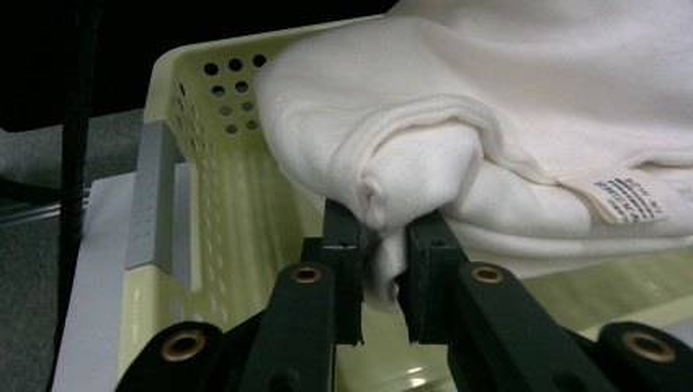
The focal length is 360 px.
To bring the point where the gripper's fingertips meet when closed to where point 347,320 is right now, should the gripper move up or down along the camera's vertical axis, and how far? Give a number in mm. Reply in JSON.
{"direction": "down", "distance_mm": 22}

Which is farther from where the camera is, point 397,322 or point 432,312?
point 397,322

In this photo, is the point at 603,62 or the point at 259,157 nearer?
the point at 603,62

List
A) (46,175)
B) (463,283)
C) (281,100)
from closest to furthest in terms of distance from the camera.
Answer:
(463,283) → (281,100) → (46,175)

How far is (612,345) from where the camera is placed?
0.055 meters

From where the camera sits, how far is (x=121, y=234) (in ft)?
0.747

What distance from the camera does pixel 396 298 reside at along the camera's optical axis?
9.3 cm

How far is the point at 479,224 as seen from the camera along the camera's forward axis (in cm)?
10.2

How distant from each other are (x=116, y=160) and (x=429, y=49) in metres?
1.305

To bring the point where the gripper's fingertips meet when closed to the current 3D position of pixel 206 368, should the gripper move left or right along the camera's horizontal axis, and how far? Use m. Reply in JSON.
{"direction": "left", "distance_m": 0.029}

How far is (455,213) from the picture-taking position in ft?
0.320

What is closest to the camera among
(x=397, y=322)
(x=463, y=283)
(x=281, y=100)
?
(x=463, y=283)

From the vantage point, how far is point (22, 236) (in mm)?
998

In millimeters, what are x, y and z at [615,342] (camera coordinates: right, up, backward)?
(42, -23, -55)

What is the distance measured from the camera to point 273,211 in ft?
0.760

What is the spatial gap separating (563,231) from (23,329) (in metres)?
1.136

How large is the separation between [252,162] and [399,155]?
0.623 feet

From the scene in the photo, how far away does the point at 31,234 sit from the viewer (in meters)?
1.000

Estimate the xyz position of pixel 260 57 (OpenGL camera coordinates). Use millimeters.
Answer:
(-53, 86, -222)

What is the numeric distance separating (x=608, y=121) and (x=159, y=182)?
17.2 cm

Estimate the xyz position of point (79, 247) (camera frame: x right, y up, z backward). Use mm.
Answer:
(-169, -33, -223)

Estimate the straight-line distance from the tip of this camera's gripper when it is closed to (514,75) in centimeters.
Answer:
7.2

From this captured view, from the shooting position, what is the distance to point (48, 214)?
3.428 ft

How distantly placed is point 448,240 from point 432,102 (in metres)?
0.036

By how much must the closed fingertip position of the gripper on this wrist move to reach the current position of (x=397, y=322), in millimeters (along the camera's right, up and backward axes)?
(18, -60, -73)

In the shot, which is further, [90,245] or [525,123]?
[90,245]

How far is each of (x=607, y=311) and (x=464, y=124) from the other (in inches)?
6.37
